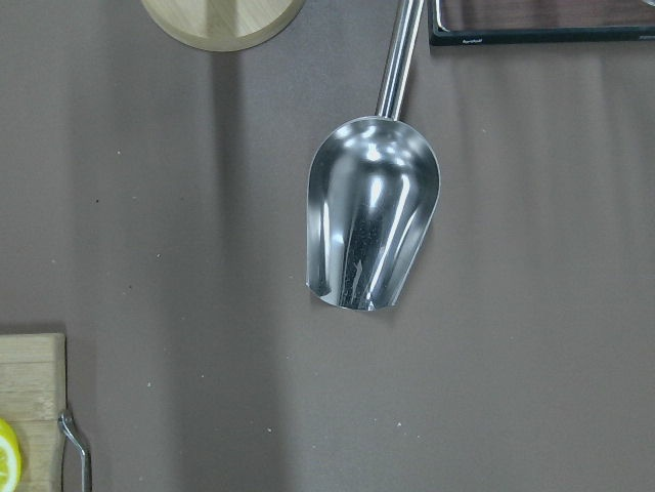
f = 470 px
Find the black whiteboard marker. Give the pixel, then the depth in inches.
not in frame
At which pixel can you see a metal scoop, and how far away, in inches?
column 374, row 226, 13.8 inches
